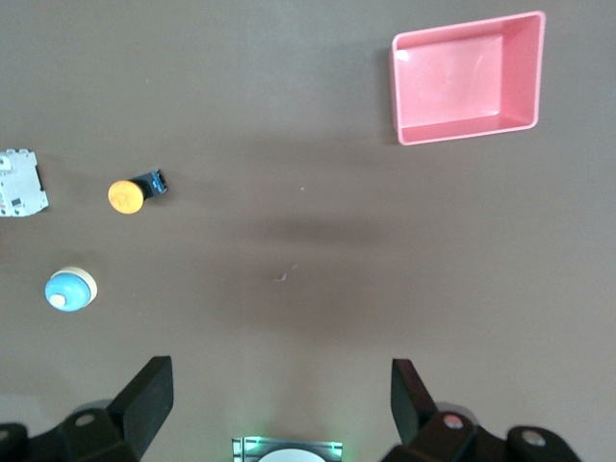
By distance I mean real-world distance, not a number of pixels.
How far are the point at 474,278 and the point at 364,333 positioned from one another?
0.593ft

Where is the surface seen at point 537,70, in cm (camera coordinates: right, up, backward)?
(23.1, 16.5, -37.5)

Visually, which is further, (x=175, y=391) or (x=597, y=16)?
(x=175, y=391)

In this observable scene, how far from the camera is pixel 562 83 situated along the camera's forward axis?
437 mm

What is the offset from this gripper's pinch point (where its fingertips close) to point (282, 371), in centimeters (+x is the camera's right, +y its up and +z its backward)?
(-3.5, -16.5, -44.0)

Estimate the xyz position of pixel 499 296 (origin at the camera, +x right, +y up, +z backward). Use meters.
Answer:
(0.276, -0.094, -0.542)

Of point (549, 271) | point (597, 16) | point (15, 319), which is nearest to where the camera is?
point (597, 16)

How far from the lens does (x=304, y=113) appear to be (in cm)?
45.8

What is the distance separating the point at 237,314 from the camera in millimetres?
567

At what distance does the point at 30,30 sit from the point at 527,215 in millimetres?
658

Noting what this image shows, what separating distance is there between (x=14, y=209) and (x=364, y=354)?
1.711ft

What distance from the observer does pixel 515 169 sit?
47.6 centimetres

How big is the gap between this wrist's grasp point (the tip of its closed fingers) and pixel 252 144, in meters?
0.359

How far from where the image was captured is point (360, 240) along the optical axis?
0.517m

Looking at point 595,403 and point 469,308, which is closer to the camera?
point 469,308

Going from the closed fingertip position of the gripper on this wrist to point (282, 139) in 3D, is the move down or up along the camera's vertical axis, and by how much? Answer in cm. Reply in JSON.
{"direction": "up", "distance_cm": 17.8}

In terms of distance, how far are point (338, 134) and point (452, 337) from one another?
355 mm

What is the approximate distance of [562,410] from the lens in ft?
2.023

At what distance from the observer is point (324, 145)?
472 millimetres

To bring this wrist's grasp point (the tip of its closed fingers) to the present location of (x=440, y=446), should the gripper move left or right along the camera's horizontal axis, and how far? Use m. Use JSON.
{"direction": "right", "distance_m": 0.044}

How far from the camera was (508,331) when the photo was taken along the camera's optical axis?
564 millimetres

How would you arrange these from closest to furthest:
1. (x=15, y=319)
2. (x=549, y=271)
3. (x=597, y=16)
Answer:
(x=597, y=16) < (x=549, y=271) < (x=15, y=319)

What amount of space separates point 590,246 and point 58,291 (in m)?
0.746

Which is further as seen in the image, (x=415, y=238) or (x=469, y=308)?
(x=469, y=308)

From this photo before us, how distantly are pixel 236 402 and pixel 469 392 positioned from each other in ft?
1.278

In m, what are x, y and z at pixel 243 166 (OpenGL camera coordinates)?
(-0.087, 0.086, -0.484)

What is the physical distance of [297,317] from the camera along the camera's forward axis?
22.25 inches
